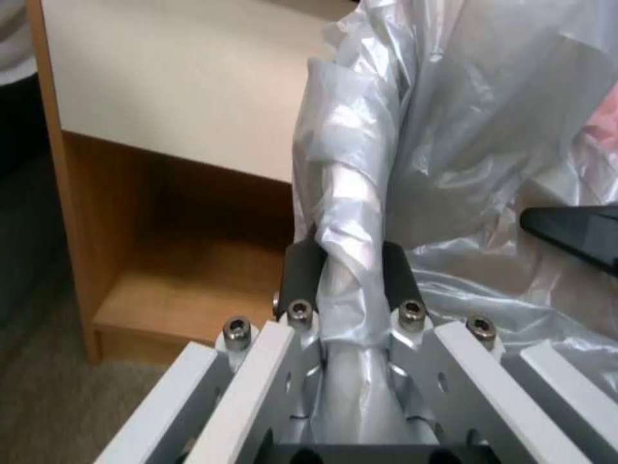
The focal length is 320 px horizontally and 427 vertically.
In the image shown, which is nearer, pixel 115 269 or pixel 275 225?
pixel 115 269

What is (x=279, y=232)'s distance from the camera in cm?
65.0

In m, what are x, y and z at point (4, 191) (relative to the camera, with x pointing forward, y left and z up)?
(0.420, 0.415, 0.041)

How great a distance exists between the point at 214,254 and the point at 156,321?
14.3cm

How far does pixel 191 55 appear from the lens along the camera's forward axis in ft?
0.953

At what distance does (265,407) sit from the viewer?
6.9 centimetres

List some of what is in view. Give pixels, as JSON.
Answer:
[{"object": "garbage bag", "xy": [450, 129]}]

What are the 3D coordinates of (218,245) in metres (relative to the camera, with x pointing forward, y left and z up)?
(0.584, 0.170, -0.019)

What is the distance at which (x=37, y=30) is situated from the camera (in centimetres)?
28.0

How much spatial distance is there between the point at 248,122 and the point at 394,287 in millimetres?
246

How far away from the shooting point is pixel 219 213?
65.2cm

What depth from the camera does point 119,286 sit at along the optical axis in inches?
18.77

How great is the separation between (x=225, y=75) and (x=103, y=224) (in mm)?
264

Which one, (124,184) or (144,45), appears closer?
(144,45)

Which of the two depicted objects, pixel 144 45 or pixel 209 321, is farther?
pixel 209 321

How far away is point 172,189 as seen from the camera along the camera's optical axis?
2.165ft

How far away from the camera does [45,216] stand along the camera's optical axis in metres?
0.513
